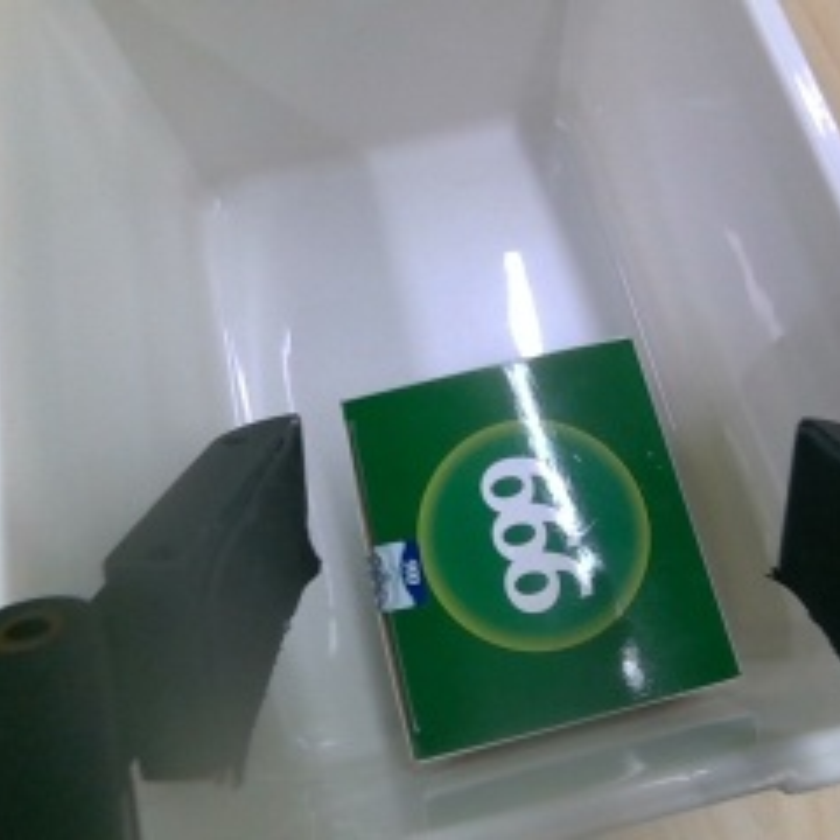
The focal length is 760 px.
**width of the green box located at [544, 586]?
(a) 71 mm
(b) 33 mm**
(a)

